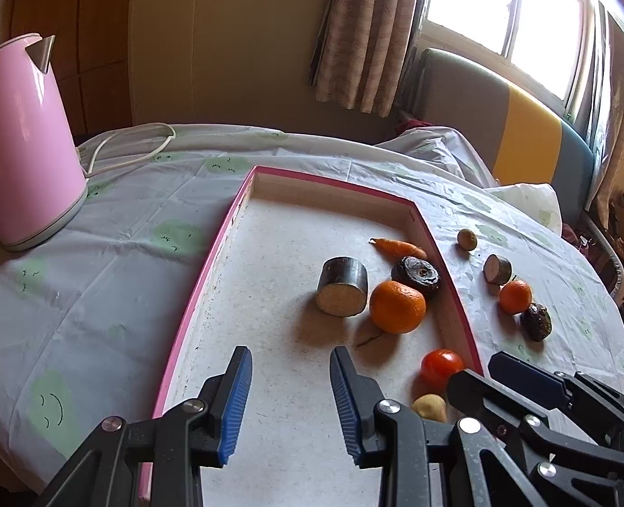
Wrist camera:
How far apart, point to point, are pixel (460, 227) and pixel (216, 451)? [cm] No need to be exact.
A straight line from pixel (460, 227) to pixel (216, 451) would be 39 centimeters long.

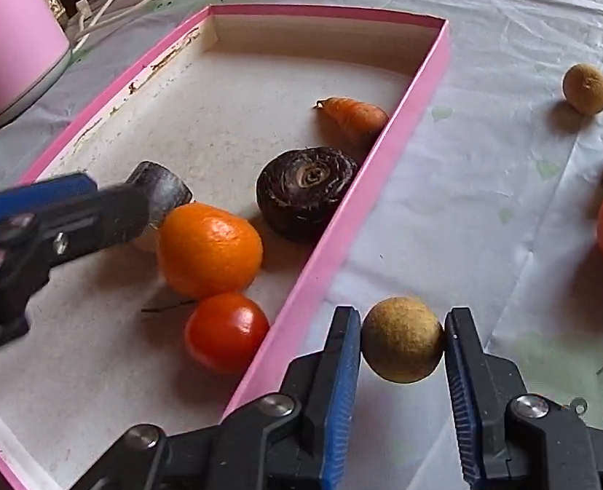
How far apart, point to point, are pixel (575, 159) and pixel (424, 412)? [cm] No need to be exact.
A straight line from pixel (575, 159) to pixel (424, 412) would be 14 centimeters long.

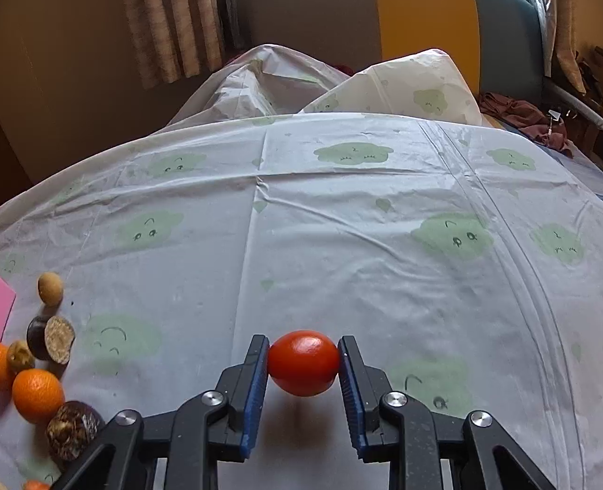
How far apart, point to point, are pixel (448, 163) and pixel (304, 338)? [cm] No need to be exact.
A straight line from pixel (448, 163) to pixel (304, 338) would be 22 centimeters long.

